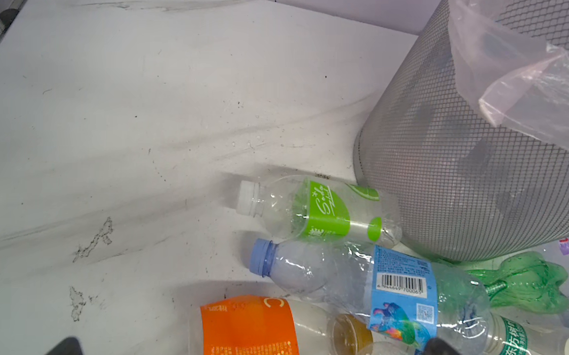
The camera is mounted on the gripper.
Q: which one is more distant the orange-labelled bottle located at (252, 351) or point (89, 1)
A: Point (89, 1)
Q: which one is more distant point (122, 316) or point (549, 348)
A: Point (549, 348)
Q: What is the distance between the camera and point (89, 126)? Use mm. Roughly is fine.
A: Approx. 356 millimetres
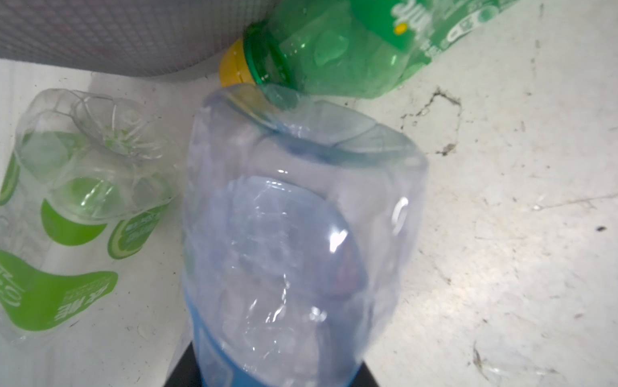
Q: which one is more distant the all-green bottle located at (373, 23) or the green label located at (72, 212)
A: The green label
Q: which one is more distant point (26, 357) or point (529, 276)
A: Point (26, 357)
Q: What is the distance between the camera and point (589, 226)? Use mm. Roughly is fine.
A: Approx. 106 millimetres
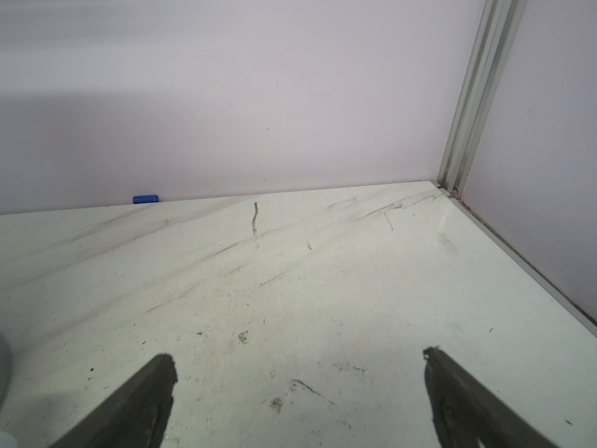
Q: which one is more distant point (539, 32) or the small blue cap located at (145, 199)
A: The small blue cap located at (145, 199)
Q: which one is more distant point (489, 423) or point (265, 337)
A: Point (265, 337)
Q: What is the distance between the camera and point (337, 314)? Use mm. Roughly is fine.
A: Approx. 235 millimetres
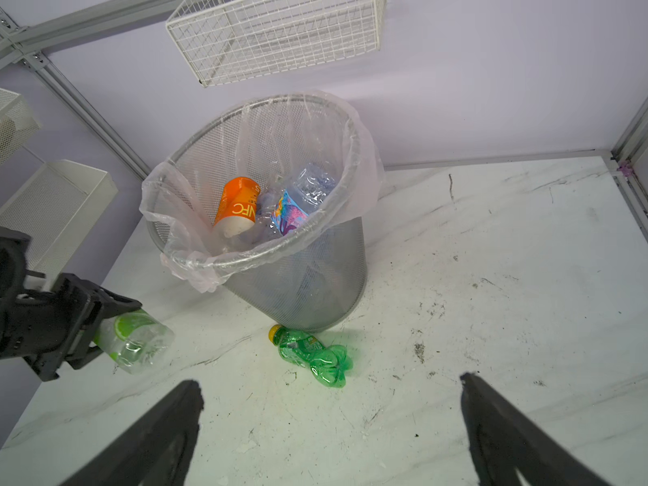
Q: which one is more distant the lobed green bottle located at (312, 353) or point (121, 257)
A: Point (121, 257)
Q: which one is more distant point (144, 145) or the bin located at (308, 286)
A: Point (144, 145)
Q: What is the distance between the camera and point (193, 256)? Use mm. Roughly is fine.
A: Approx. 261 millimetres
